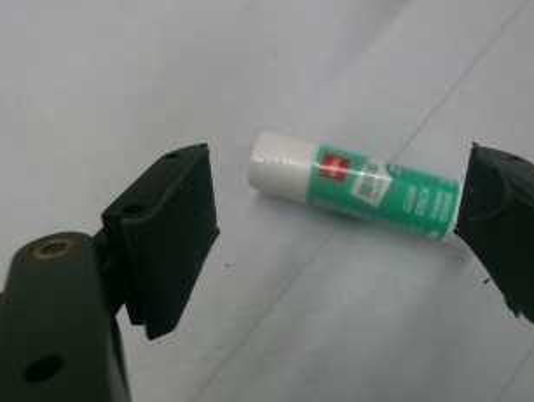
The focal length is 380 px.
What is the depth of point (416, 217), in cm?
14.5
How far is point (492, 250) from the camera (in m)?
0.100
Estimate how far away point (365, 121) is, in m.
0.176
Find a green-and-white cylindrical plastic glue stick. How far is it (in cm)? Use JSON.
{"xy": [306, 172], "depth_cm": 14.8}
